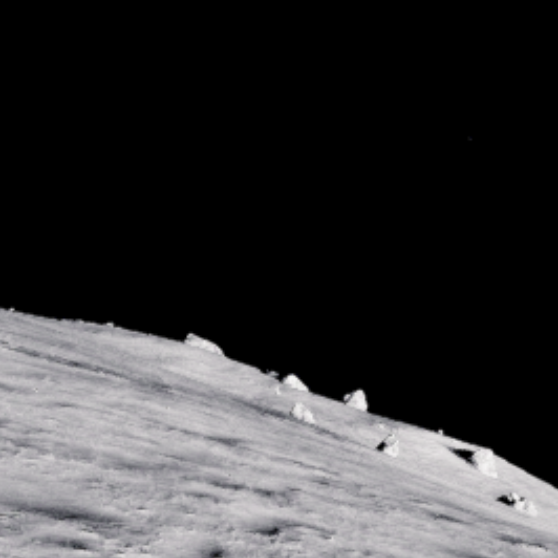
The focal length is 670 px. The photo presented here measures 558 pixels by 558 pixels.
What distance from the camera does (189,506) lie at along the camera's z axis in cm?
731

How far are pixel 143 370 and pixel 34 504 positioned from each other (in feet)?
51.4

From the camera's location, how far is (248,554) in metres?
6.23

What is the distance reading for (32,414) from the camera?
9707 mm

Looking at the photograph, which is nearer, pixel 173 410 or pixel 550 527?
pixel 173 410

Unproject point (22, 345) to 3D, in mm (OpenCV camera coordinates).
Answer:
(-6698, 1848, 17259)

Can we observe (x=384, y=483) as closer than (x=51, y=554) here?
No

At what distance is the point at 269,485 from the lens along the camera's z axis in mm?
9709

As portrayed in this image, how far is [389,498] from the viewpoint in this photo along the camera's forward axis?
11608 mm

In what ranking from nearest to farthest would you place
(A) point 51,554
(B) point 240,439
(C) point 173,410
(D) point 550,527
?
(A) point 51,554
(B) point 240,439
(C) point 173,410
(D) point 550,527

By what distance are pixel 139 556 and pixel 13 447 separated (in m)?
3.02

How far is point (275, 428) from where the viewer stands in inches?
677

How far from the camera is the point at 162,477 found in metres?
8.31

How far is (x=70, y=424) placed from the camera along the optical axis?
9.79 m

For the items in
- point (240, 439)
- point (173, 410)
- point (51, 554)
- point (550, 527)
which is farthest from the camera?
point (550, 527)

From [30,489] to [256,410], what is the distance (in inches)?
644

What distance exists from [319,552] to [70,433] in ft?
13.8

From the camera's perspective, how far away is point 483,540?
10.4 metres

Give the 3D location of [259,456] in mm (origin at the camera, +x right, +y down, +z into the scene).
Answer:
(-367, 3290, 11818)

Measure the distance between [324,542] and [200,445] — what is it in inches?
164

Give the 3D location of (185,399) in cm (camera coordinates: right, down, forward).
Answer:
(-242, 323, 1698)

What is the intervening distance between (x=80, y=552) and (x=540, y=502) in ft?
259
